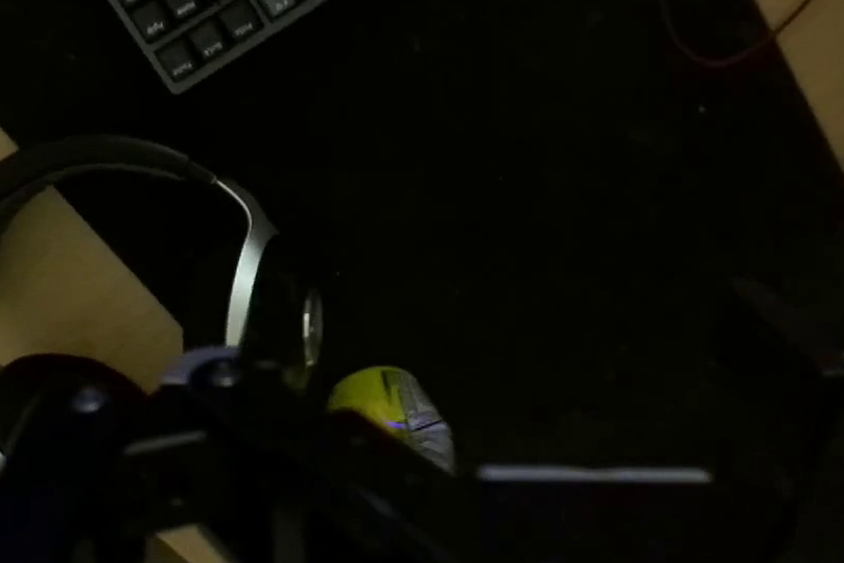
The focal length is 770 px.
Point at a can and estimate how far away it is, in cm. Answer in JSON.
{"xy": [380, 397], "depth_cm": 47.3}
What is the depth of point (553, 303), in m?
0.508
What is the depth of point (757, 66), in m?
0.464
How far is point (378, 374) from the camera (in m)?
0.492
